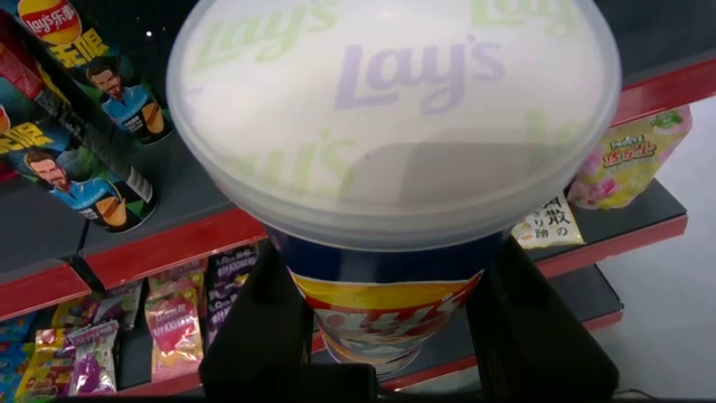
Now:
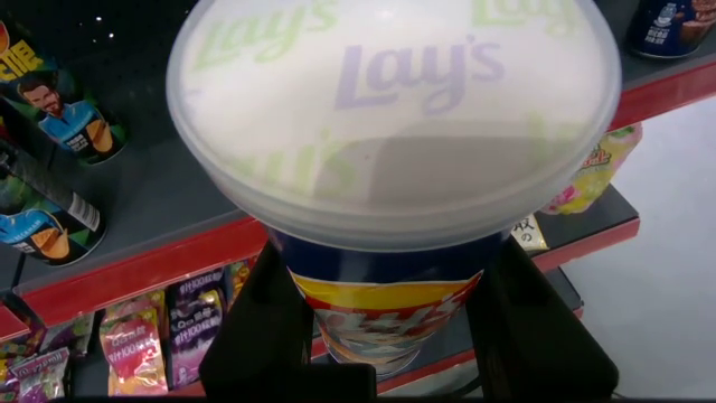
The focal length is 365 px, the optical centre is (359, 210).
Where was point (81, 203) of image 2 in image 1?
[137, 176]
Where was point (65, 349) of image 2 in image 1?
[115, 322]
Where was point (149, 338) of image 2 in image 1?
[189, 316]
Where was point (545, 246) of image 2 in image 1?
[581, 241]
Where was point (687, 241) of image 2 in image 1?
out of view
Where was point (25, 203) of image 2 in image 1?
[92, 172]
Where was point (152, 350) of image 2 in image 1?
[191, 327]
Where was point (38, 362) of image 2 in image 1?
[92, 332]
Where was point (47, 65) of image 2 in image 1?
[111, 51]
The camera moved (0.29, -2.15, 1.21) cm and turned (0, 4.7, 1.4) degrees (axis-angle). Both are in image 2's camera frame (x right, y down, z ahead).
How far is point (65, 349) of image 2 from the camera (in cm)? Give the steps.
Same point in image 1: (115, 322)
Lens distortion: small
Corrected for the turn = (115, 322) rotated by (0, -4.7, -1.4) degrees = (72, 336)
Disparity in y = 336 - 349 = -13 px
Pixels from centre = 336 - 210 = 126 px
Depth = (focal length × move down - pixels from centre × move ahead) / disparity = (365 × (-2.15) - 126 × 1.21) / (-13) = (-784.75 - 152.46) / (-13) = -937.21 / (-13) = 72.1 cm
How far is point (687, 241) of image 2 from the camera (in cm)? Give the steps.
Same point in image 1: out of view, so can't triangulate
Depth by eye ≈ 121.4 cm
